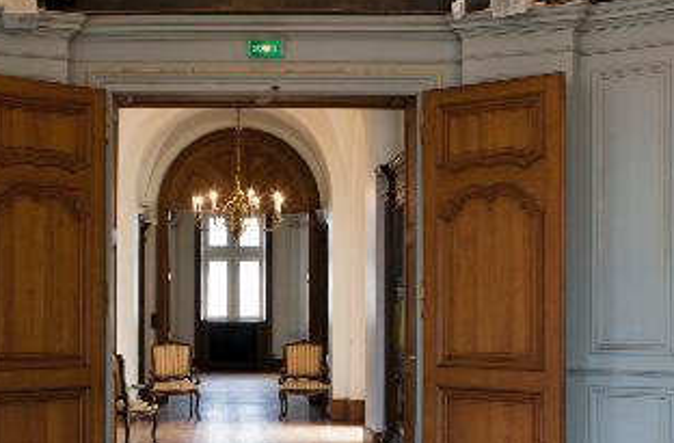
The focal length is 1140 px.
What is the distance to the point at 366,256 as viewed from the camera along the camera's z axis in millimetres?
13484

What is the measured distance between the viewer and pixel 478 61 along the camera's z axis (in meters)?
8.50

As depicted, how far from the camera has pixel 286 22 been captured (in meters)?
8.44

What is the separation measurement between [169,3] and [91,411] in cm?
305

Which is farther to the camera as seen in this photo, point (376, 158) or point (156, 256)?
point (156, 256)

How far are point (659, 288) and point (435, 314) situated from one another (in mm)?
1532

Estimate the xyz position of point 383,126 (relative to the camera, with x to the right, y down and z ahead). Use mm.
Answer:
(467, -979, 12056)

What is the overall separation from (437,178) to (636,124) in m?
1.40

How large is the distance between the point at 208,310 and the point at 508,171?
704 inches

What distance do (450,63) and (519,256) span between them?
1588mm

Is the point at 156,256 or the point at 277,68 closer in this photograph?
the point at 277,68

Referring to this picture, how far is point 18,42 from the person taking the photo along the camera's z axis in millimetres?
8123

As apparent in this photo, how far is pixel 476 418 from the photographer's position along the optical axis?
8.06m

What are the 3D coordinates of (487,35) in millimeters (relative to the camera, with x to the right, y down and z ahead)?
(1065, -1327, 8464)

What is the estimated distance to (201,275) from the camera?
24.9 m

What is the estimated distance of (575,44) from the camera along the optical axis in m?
8.35

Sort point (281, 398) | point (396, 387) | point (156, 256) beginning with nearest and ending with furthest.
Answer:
point (396, 387) → point (281, 398) → point (156, 256)

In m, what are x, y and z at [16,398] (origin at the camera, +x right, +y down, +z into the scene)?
(-2.19, 1.20, 7.53)

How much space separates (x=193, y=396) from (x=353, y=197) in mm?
3509

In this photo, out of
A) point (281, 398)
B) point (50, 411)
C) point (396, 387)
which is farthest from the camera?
point (281, 398)

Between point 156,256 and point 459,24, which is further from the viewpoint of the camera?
point 156,256

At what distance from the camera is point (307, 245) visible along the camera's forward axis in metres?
22.3

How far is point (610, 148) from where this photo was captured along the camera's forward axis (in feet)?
27.1
